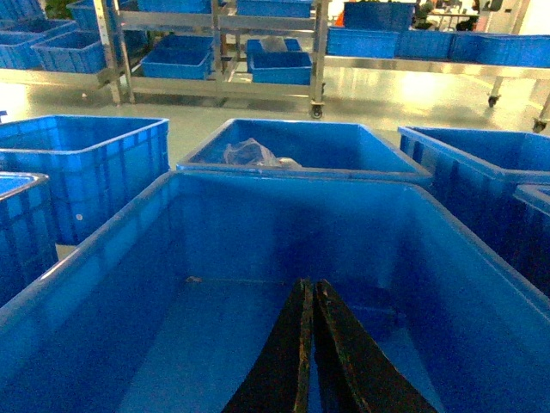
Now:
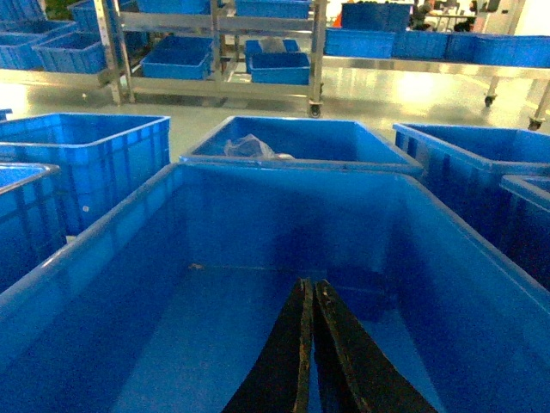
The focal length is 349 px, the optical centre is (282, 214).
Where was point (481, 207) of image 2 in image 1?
[493, 218]
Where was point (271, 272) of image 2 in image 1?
[272, 285]
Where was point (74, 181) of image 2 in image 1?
[67, 188]
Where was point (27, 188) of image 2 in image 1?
[13, 200]
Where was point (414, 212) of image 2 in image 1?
[425, 226]
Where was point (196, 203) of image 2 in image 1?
[193, 214]
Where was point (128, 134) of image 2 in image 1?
[124, 138]
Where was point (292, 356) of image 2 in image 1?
on the gripper
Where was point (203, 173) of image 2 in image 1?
[201, 182]
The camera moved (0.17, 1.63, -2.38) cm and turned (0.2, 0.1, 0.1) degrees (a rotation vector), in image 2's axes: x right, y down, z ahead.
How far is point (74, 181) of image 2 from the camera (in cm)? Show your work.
In image 1: (67, 188)
Lens distortion: small
With the camera's turn undone = (67, 188) rotated by (-0.2, -0.1, -0.1) degrees = (66, 190)
Parallax in y = 190 - 181 = 9 px, too small to triangulate
Depth: about 55.9 cm
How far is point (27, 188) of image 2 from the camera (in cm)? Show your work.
In image 1: (13, 200)
Lens distortion: small
With the camera's turn undone = (13, 200) rotated by (-0.2, -0.1, -0.1) degrees = (12, 202)
Parallax in x = 12 - 27 = -15 px
Pixels from centre = 12 - 282 = -270 px
Depth = (focal length * move right - pixels from centre * move ahead) / parallax = (349 * 0.17 - (-270) * (-2.38)) / (-15) = (59.33 - 642.6) / (-15) = -583.27 / (-15) = 38.9 cm
